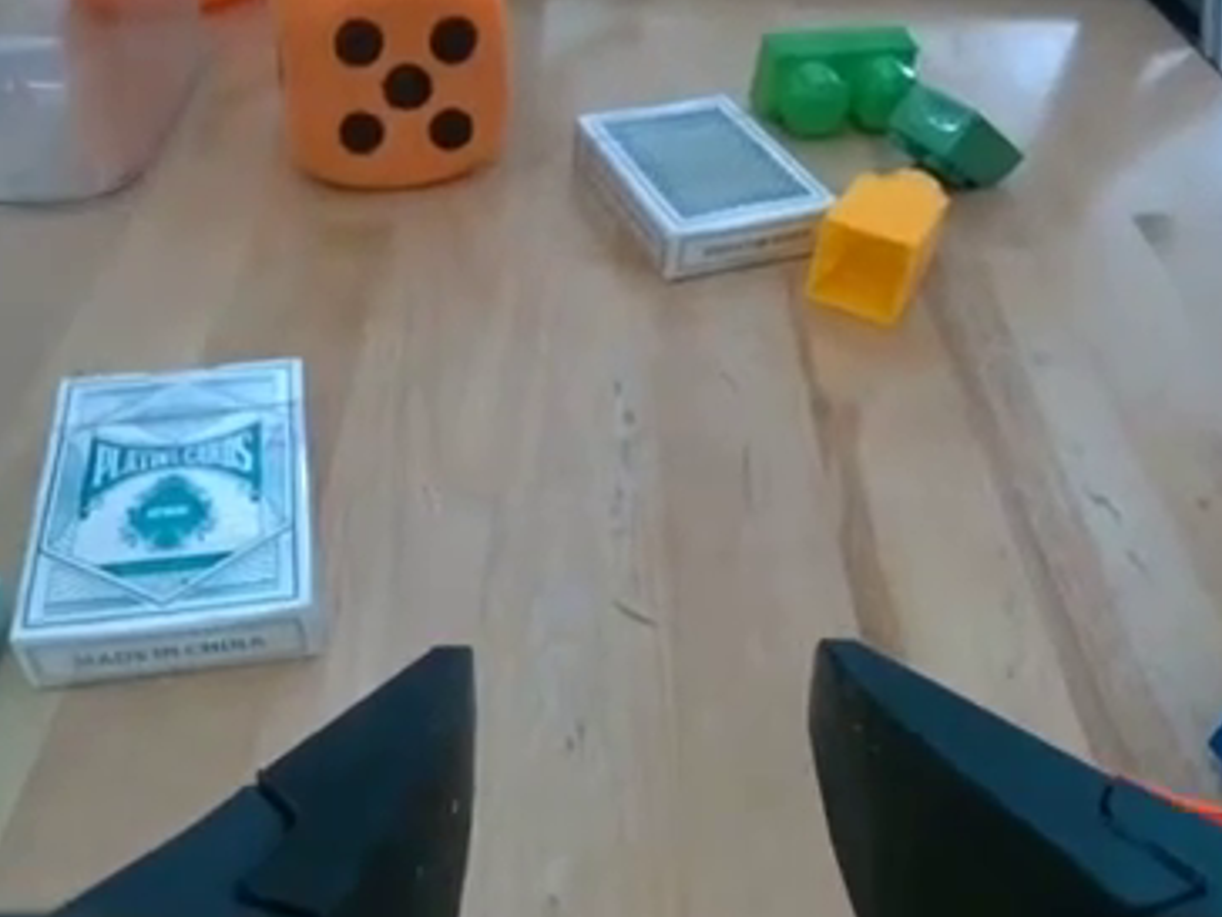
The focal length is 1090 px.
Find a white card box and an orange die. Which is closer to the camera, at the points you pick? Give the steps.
White card box: at (162, 518), depth: about 26.1 cm
Orange die: at (387, 48), depth: about 37.1 cm
Depths: 26.1 < 37.1
Closer: white card box
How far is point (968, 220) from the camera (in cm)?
41.1
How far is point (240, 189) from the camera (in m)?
0.409
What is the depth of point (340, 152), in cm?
39.6
